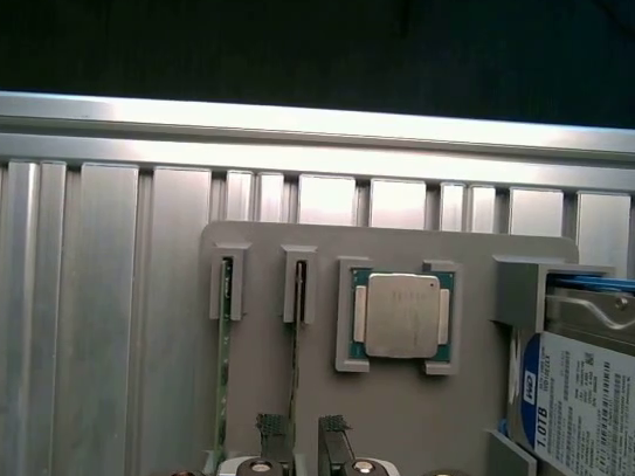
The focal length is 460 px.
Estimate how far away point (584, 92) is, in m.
1.126
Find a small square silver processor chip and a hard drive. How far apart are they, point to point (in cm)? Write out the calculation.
Small square silver processor chip: pixel (402, 318), depth ~ 23.5 cm
Hard drive: pixel (581, 409), depth ~ 18.9 cm
Gap across the image ~ 7.0 cm
Depth gap = 23.5 - 18.9 = 4.6 cm
Straight-line distance = sqrt(gap across the image**2 + depth gap**2) = sqrt(7.0**2 + 4.6**2) = 8.4 cm
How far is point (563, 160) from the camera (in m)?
0.263
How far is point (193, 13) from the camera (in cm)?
106.0
